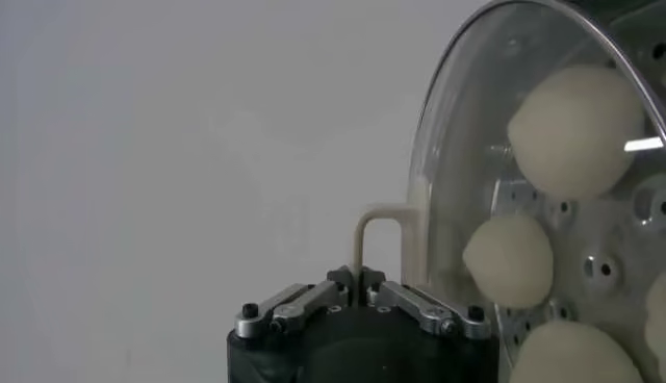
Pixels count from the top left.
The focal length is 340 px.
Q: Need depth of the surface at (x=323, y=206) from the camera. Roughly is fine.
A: Approx. 535 mm.
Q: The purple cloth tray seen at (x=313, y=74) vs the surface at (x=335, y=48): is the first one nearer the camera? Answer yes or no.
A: Not visible.
